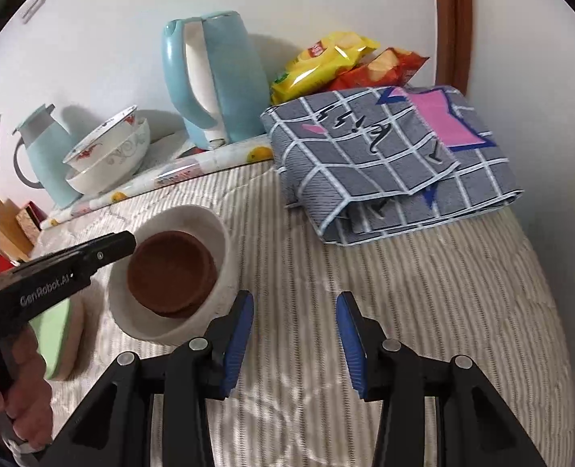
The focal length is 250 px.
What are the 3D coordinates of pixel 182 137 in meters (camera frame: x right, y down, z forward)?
(-0.209, -0.191, 0.433)

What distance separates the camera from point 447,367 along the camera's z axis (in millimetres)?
64

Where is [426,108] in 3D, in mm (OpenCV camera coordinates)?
(159, -145, 227)

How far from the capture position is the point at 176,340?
0.144 metres

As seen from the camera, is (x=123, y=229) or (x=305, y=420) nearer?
(x=305, y=420)

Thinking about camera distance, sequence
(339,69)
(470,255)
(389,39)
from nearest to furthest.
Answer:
(470,255), (339,69), (389,39)

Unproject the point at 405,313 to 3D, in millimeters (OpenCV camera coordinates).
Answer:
(94, 65, 175)

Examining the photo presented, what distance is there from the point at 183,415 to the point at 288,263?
0.181 m

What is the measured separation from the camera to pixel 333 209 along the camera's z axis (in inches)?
7.21

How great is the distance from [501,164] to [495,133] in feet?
0.703

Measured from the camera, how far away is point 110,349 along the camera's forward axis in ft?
0.648

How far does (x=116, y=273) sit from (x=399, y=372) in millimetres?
224

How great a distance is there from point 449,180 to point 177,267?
0.277 metres

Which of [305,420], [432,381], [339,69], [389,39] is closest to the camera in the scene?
[432,381]

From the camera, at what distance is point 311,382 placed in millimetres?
159

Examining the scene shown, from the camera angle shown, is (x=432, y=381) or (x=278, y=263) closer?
(x=432, y=381)

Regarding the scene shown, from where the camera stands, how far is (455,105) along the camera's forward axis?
8.86 inches

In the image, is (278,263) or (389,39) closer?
(278,263)

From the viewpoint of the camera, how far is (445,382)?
0.192ft

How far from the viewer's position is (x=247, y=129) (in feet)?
1.078

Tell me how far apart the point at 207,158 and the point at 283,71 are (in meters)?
0.188

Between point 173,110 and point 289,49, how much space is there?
0.859ft

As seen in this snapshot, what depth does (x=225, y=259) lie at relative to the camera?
6.43 inches
